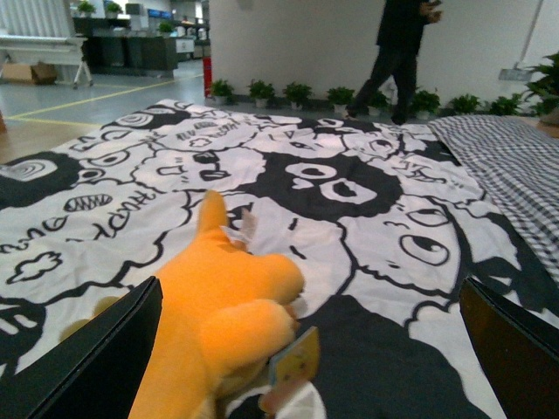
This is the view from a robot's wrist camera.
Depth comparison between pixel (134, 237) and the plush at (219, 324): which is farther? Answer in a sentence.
Of pixel (134, 237) and the plush at (219, 324), the one sitting further away is pixel (134, 237).

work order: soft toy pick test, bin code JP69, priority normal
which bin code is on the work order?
JP69

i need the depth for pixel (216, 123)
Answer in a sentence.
Relative to the camera, pixel (216, 123) sits at a depth of 48.7 inches.

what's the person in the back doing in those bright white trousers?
the trousers are actually dark, and the person seems to be walking or standing mid-step.

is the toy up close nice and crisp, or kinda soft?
kinda soft and blurry

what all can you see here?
an orange plush toy, a black and white cartoon-print cloth, a checkered cloth, a row of potted plants, a person in dark clothes and the dark gripper tips.

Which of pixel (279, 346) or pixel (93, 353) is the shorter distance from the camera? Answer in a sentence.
Depth-wise, of pixel (279, 346) and pixel (93, 353), the nearer is pixel (93, 353).

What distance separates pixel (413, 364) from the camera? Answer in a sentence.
Pixel (413, 364) has a depth from the camera of 13.7 inches.

